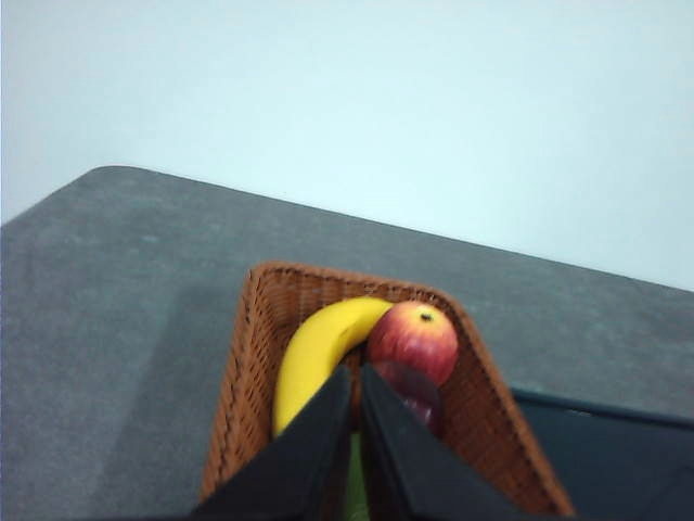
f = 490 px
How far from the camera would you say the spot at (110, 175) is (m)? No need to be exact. 0.67
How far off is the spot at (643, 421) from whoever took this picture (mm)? 464
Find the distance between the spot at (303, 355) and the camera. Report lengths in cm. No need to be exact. 35
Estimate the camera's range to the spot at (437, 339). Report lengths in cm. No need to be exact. 37
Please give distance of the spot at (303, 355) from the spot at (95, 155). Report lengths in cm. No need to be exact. 52
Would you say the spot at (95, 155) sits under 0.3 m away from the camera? no
